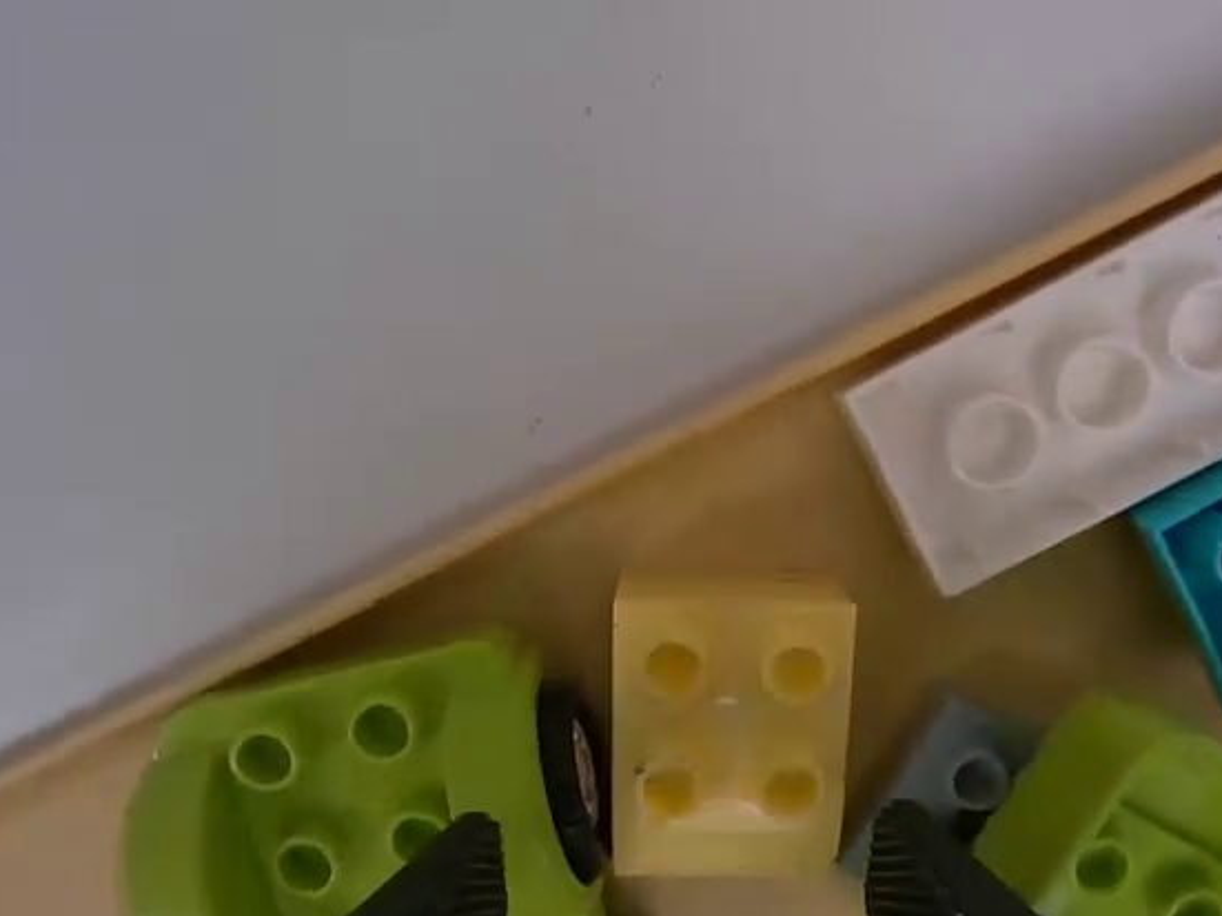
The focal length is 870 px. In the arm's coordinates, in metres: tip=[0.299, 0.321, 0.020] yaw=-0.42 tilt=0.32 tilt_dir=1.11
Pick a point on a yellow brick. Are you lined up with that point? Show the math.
Yellow brick: pixel (732, 748)
Spot straight below the gripper: (687, 762)
Gap right in the image ≈ 0.005 m
Gap up in the image ≈ 0.002 m
Image right, in the arm's axes = (cos(yaw), sin(yaw)) = (cos(-0.42), sin(-0.42)) = (0.913, -0.408)
Image up, in the arm's axes = (-sin(yaw), cos(yaw)) = (0.408, 0.913)
Move = gap right × image right + gap up × image up = 0.005 × (0.913, -0.408) + 0.002 × (0.408, 0.913) = (0.005, 0.000) m
Target = tip + move = (0.299, 0.321) + (0.005, 0.000) = (0.304, 0.321) m
Distance to move = √(0.005² + 0.000²) = 0.005 m
Lined up (within 0.02 m)? 0.005 < 0.02, so yes
